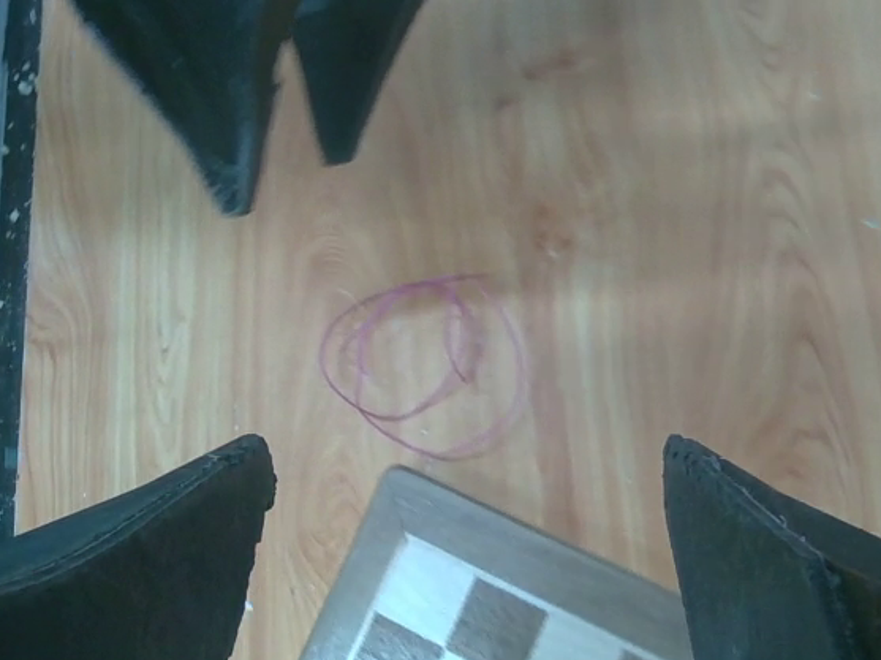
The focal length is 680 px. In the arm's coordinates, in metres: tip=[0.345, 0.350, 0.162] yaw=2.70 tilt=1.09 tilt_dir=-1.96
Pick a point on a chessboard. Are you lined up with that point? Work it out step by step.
Chessboard: at (500, 652)
Going straight down, the gripper lands at: (513, 488)
Offset right in the image: about -0.005 m
Offset up in the image: about -0.062 m
Image right, in the arm's axes = (cos(yaw), sin(yaw)) = (cos(2.70), sin(2.70)) = (-0.904, 0.427)
Image up, in the arm's axes = (-sin(yaw), cos(yaw)) = (-0.427, -0.904)
Move = offset right * image right + offset up * image up = -0.005 * (-0.904, 0.427) + (-0.062) * (-0.427, -0.904) = (0.031, 0.054) m
Goal = tip + move = (0.345, 0.350) + (0.031, 0.054) = (0.376, 0.404) m
Length of the move = sqrt(0.031^2 + 0.054^2) = 0.062 m
Lined up (within 0.02 m)? 0.062 >= 0.02, so no
